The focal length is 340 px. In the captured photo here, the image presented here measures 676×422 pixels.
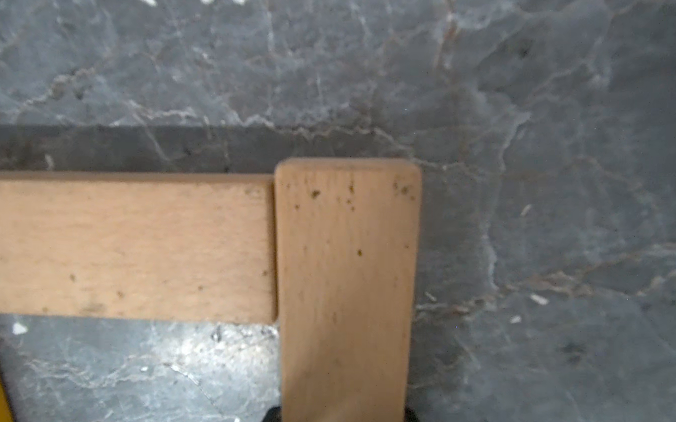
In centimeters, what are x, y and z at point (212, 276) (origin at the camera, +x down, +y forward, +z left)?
(1.4, 7.4, 2.8)

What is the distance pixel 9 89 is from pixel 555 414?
0.163 m

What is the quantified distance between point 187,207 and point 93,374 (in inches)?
2.72

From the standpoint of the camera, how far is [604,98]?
75 millimetres

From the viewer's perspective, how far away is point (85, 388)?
101mm

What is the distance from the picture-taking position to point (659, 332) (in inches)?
3.30

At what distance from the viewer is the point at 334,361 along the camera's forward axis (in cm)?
7.4

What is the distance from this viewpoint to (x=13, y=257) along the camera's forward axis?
0.076 metres

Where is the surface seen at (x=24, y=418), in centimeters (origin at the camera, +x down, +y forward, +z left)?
(6.2, 10.5, 10.0)

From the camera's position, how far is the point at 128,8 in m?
0.080

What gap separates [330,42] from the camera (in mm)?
78

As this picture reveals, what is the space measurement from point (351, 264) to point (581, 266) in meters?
0.060

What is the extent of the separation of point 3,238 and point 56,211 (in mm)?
15

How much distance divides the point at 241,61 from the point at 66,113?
0.046 meters

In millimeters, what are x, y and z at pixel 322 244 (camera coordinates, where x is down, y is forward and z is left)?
(7, 70, 3)

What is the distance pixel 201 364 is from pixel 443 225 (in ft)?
0.253

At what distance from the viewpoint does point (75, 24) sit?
82mm

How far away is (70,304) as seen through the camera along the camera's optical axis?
78 mm
